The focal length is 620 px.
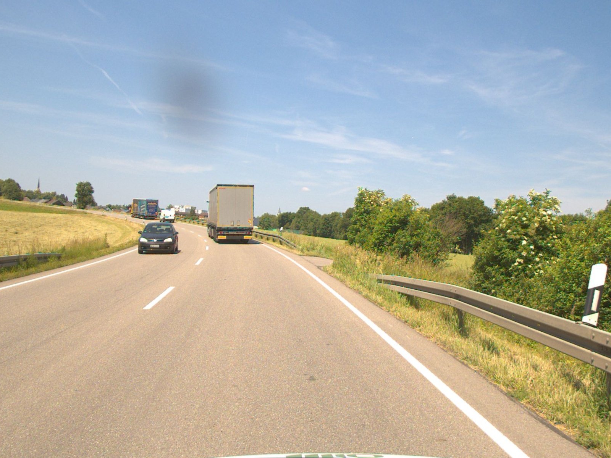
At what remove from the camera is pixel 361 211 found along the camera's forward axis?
35.7m

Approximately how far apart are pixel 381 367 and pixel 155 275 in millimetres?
12677

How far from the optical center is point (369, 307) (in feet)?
37.8

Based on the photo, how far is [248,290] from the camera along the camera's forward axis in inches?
569

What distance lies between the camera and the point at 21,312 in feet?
35.1

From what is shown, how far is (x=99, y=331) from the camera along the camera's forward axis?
8710mm

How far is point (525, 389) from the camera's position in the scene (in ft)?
19.0

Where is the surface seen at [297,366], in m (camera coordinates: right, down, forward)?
(-0.09, 1.44, 6.80)

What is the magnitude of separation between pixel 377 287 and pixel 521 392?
25.4 feet

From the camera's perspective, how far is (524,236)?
18.8m

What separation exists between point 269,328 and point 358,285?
20.2 ft

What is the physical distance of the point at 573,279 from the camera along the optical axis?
13682 mm

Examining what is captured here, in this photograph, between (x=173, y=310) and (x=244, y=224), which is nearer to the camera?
(x=173, y=310)

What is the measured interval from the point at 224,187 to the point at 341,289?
28.3m

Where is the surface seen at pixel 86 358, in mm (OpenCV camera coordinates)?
(-2489, 1411, 7009)

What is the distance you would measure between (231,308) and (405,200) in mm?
25732

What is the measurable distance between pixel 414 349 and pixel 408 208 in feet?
77.1

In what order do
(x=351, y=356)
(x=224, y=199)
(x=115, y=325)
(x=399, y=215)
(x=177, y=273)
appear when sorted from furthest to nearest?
1. (x=224, y=199)
2. (x=399, y=215)
3. (x=177, y=273)
4. (x=115, y=325)
5. (x=351, y=356)

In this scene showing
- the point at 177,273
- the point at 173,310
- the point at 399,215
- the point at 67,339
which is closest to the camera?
the point at 67,339

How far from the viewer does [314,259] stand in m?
26.4

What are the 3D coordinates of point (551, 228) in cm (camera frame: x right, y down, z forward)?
(766, -3, 1926)

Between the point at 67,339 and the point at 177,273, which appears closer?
the point at 67,339

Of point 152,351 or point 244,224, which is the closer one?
point 152,351
